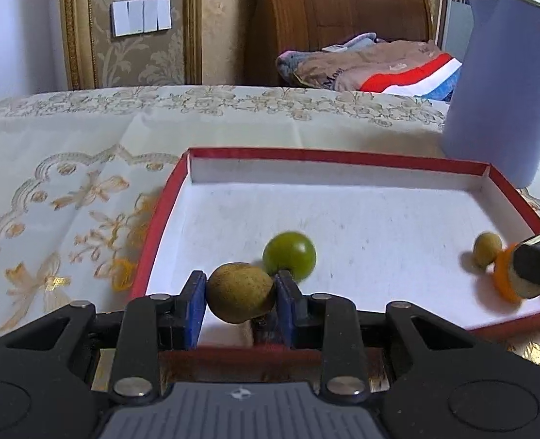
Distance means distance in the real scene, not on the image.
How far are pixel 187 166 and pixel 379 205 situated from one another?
0.17 m

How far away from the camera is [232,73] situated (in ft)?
3.80

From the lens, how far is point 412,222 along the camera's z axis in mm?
303

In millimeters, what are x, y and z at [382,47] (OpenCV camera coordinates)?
(496, -722, 1381)

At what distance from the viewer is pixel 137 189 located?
31.6cm

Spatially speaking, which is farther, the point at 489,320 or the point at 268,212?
the point at 268,212

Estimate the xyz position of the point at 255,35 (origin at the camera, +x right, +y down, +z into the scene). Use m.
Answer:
(-0.039, -0.614, 1.109)

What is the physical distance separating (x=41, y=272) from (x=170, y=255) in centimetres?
9.8

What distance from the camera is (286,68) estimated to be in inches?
42.21

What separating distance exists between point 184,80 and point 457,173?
86.4cm

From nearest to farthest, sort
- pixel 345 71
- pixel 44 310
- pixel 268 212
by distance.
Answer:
pixel 44 310, pixel 268 212, pixel 345 71

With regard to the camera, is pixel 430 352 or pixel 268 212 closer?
pixel 430 352

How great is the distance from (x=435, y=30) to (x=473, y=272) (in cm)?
298.1

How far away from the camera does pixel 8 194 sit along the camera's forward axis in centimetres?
29.0

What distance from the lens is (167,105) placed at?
492 millimetres

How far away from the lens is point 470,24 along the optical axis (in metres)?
2.75

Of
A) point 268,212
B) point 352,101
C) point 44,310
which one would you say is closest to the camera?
point 44,310

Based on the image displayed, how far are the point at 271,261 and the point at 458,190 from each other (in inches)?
9.44

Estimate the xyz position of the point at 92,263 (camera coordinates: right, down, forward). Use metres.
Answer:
(-0.124, 0.033, 0.235)

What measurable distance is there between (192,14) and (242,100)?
1.864 ft

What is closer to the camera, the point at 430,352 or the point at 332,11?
the point at 430,352

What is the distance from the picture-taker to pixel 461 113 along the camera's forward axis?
1.313ft

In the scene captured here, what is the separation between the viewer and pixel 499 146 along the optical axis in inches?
14.49
